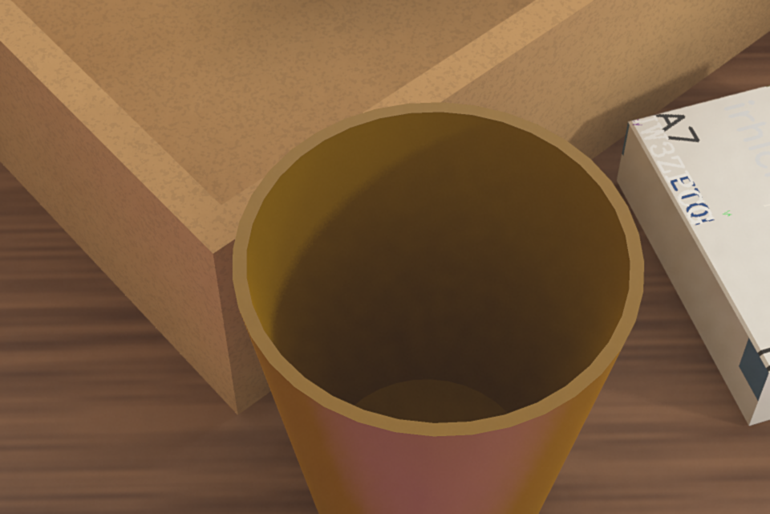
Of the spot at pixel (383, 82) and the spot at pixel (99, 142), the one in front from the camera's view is the spot at pixel (99, 142).
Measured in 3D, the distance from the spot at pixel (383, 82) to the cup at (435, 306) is 11.3 centimetres.
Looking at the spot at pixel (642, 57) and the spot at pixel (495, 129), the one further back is the spot at pixel (642, 57).
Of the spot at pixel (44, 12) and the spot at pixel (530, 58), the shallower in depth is the spot at pixel (530, 58).
